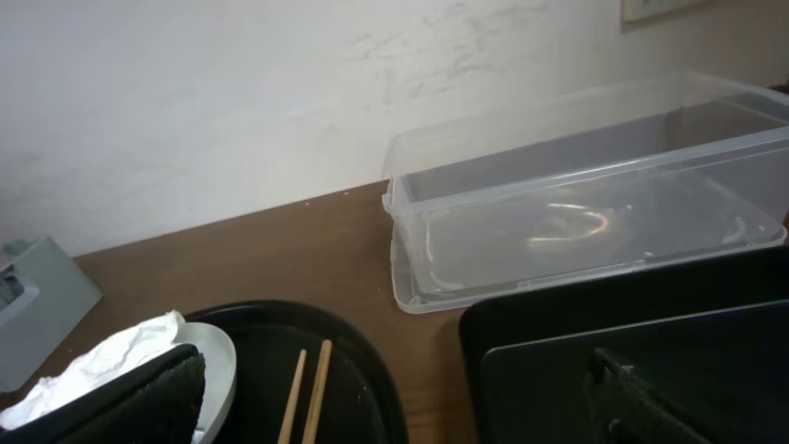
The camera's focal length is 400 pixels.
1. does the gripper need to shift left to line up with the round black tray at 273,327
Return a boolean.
true
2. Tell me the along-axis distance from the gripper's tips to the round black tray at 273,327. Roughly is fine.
0.23 m along the approach axis.
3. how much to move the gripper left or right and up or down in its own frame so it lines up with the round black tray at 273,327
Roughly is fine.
Go 0.11 m left and 0.18 m down.
